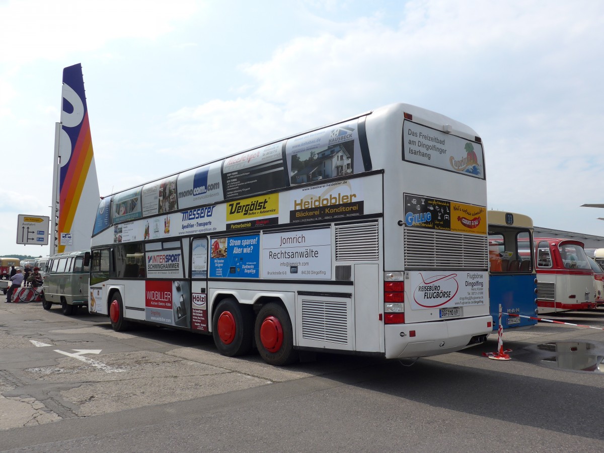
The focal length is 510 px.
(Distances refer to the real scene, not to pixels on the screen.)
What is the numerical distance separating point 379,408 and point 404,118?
3.68 metres

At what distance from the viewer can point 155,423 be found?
205 inches

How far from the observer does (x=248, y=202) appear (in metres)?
8.83

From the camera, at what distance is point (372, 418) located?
5297mm

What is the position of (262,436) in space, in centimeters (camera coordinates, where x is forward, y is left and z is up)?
(471, 37, -195)

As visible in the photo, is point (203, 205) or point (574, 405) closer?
point (574, 405)

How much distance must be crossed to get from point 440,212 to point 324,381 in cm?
286

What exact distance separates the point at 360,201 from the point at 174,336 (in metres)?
7.46

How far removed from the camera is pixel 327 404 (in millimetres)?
5828

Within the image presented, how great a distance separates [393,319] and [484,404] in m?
1.40

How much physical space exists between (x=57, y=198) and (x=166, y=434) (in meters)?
26.1

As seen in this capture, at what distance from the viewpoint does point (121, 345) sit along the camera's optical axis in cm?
1066

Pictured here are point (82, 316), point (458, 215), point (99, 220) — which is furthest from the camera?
point (82, 316)

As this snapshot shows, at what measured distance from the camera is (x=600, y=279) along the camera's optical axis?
1767 cm

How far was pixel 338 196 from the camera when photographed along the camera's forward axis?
23.4 feet

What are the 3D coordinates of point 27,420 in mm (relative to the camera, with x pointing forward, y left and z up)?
(5328, 2878, -2037)

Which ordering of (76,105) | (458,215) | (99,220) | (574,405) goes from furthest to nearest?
(76,105) > (99,220) > (458,215) > (574,405)

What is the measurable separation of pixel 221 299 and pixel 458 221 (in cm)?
455

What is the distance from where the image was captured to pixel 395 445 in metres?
4.47

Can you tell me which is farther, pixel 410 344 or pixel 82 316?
pixel 82 316

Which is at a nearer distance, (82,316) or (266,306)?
(266,306)

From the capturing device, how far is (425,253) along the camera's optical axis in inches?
267

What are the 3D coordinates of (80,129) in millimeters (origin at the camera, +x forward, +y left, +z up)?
(27906, 12166, 5356)
